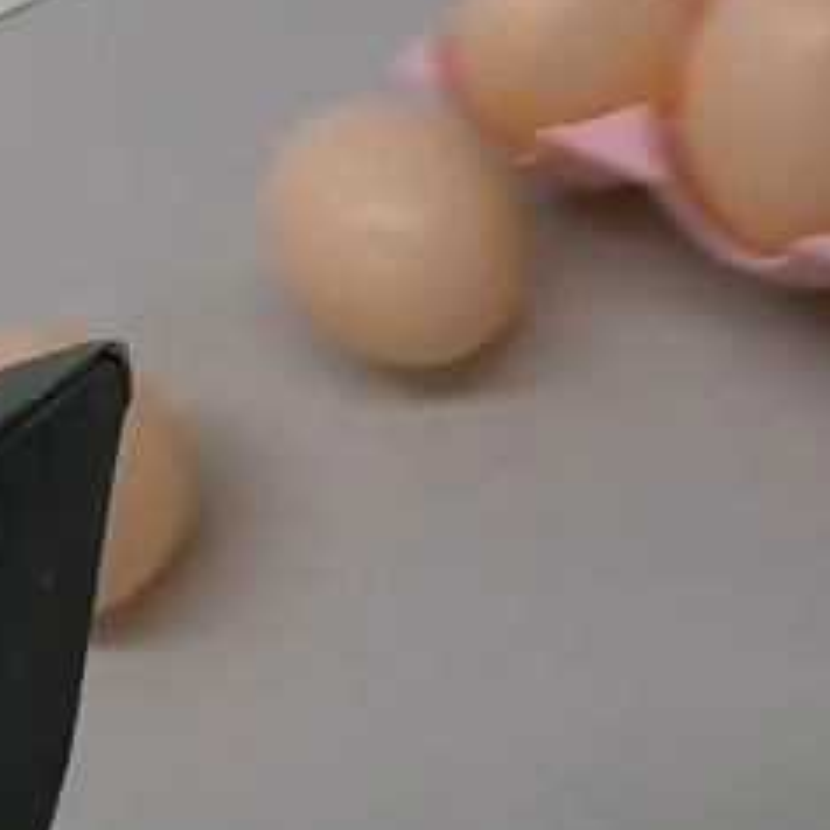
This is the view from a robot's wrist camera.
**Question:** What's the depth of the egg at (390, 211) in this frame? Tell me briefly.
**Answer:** The camera is separated from the egg at (390, 211) by 20 cm.

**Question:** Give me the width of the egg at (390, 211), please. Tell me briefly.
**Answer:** In reality, the egg at (390, 211) is 4 cm wide.

